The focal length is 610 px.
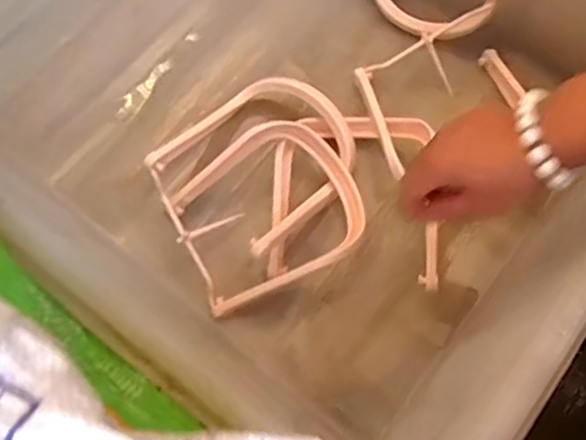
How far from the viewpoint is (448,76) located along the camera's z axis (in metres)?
0.734

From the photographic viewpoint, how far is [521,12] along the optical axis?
67.1 cm

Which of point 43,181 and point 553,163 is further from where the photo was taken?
point 43,181

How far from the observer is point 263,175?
2.235 feet

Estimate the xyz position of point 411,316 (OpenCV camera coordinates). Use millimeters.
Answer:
(117, 96, 603)

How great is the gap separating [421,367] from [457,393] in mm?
121

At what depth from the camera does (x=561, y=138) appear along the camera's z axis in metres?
0.389

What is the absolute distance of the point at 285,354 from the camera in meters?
0.613

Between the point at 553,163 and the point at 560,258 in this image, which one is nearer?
the point at 553,163

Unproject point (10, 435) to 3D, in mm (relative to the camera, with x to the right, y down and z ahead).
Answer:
(-97, 74, 209)

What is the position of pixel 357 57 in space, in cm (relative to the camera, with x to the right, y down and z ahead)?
(7.9, -20.0, 75.0)

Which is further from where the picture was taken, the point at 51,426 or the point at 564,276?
the point at 564,276

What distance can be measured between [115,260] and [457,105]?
41.5cm

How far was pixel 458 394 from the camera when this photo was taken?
18.04 inches

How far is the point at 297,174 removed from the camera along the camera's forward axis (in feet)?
2.190

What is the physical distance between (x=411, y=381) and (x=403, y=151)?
235mm

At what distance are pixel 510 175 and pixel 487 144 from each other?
2.7cm

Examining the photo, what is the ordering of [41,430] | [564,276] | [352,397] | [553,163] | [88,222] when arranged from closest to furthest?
[41,430] < [553,163] < [564,276] < [352,397] < [88,222]

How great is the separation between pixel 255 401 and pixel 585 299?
31.7 cm

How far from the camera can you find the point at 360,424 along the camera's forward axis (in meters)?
0.574

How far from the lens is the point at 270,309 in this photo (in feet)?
2.093

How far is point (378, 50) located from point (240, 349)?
396 millimetres

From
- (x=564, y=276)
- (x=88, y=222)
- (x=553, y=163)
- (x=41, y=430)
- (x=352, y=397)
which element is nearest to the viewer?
(x=41, y=430)
